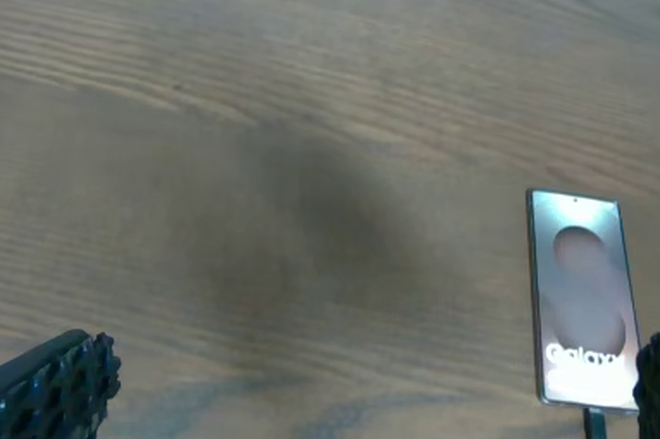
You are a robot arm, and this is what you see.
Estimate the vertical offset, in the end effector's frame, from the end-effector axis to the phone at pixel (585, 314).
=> The gripper should go 20.1 cm down.
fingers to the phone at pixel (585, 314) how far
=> Around 35.1 cm to the phone at pixel (585, 314).
